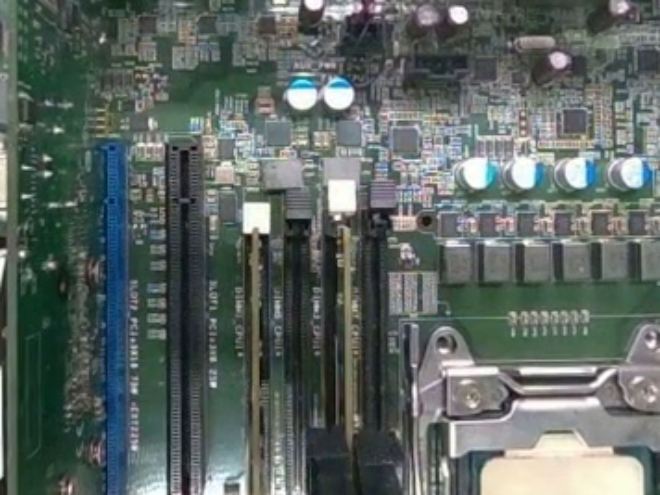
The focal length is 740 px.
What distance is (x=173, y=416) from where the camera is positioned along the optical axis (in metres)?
0.189

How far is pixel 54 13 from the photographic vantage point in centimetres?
13.6

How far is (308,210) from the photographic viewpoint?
0.175 m

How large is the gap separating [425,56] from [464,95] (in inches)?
0.77

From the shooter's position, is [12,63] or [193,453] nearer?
[12,63]

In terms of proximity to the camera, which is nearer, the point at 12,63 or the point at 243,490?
the point at 12,63

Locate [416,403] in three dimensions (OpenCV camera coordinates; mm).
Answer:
(22, 40, 194)

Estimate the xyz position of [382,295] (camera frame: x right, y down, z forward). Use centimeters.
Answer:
(1.4, 1.2, 19.4)

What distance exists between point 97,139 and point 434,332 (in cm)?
9.9

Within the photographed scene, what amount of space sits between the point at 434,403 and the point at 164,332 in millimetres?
73

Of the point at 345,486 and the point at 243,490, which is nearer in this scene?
the point at 345,486

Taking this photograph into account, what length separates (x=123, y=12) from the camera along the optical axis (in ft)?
0.615

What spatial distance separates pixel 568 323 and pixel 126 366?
0.383 ft

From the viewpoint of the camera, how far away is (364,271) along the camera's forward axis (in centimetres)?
19.4

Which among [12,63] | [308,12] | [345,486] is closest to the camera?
[12,63]

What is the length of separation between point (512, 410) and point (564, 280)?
0.119ft

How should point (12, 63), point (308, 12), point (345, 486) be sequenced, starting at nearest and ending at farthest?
point (12, 63) → point (345, 486) → point (308, 12)

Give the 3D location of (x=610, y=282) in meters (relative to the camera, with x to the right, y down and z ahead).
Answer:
(0.075, 0.009, 0.201)

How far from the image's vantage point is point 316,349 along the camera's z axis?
0.637 feet

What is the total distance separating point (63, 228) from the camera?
14.4 centimetres

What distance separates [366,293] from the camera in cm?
19.4

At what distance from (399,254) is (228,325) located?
48mm

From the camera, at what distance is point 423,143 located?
195mm
